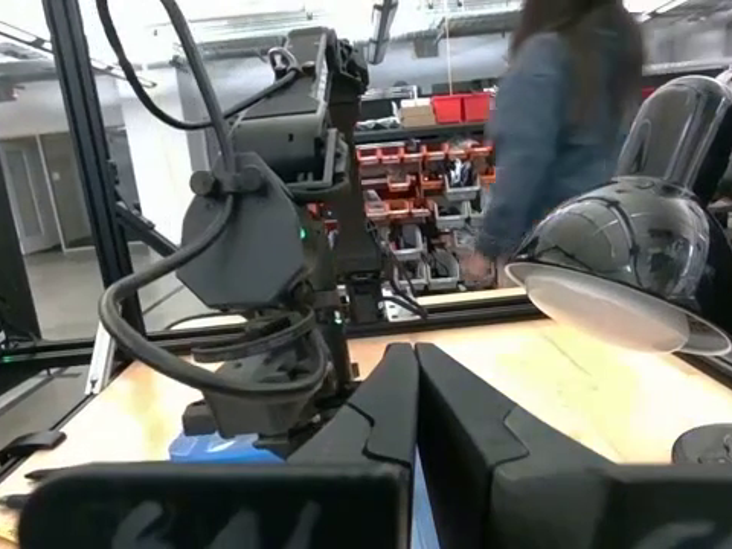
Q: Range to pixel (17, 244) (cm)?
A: 282.1
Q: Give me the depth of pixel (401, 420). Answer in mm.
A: 69
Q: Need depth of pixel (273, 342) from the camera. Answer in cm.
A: 27.7
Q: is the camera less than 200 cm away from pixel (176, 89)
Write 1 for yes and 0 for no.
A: 0
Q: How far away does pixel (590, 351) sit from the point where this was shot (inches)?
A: 24.6
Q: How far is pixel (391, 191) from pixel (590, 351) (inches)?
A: 69.8
